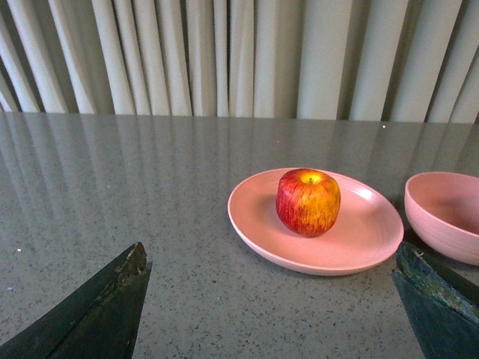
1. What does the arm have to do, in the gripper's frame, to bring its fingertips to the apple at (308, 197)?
Right 0.060 metres, down 0.090 metres, forward 0.171 metres.
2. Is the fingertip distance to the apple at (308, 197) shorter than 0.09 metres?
No.
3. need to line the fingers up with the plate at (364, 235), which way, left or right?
right
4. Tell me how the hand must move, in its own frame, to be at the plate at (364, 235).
Right 0.130 metres, down 0.145 metres, forward 0.178 metres.
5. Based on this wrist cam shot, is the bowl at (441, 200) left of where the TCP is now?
No.
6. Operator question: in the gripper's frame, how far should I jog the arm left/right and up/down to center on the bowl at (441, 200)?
Right 0.243 metres, down 0.131 metres.
